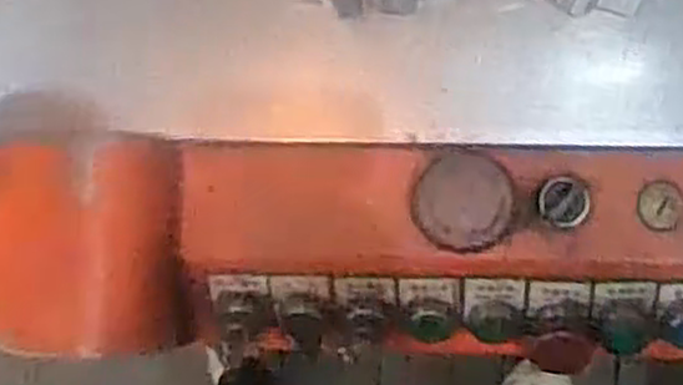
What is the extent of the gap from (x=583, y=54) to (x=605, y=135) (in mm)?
51

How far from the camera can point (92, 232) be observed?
58.5 cm

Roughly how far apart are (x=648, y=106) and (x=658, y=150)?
0.031 m

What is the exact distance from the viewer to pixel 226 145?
1.963 ft

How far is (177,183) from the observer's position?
60.0cm

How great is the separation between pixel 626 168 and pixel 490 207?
0.286 feet

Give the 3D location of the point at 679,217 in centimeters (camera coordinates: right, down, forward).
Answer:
(20.3, 1.5, 57.3)

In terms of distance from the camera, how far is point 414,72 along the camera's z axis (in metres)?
0.587

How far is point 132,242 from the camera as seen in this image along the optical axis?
0.594m

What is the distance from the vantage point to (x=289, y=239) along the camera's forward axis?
0.609 m

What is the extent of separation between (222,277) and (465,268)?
5.95 inches

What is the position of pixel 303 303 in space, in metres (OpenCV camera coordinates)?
(-0.024, 0.069, 0.619)

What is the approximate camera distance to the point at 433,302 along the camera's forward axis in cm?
60.1

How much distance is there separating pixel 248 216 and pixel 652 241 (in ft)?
0.808

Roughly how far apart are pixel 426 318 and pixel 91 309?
0.659ft

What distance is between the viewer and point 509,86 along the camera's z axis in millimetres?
585

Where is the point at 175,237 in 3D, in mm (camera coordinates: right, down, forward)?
(-102, 27, 605)

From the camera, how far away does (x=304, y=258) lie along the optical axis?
2.002ft
